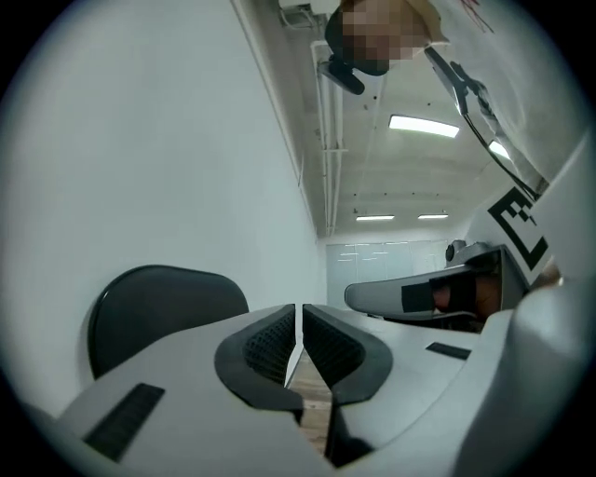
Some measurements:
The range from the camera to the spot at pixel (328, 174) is 213.6 centimeters.
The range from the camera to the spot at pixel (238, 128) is 45.2 centimeters.
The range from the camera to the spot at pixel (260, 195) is 66.9 centimeters.
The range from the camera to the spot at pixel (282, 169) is 100.8 centimeters.
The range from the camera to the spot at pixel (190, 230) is 29.5 centimeters.
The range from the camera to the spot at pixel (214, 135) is 34.2 centimeters.
